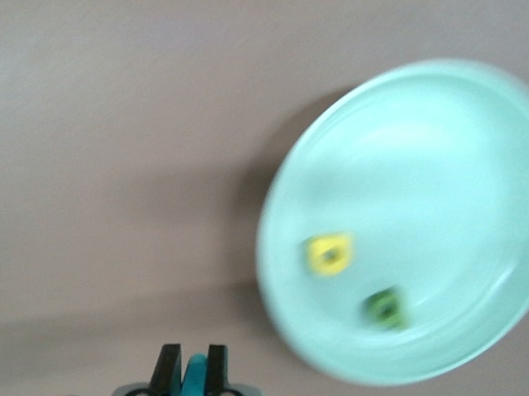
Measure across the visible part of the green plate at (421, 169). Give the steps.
True size ≈ 19.9 cm
Edges: (402, 67), (402, 383)
Apparent size = 383 - 67 = 316 px
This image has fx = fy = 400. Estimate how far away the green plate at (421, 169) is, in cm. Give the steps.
Depth = focal length * true size / apparent size = 400 * 19.9 / 316 = 25.2 cm
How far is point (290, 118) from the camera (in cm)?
23.7
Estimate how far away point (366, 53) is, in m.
0.234
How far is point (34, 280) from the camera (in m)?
0.239
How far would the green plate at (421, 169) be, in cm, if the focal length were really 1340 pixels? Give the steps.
Depth = focal length * true size / apparent size = 1340 * 19.9 / 316 = 84.4 cm
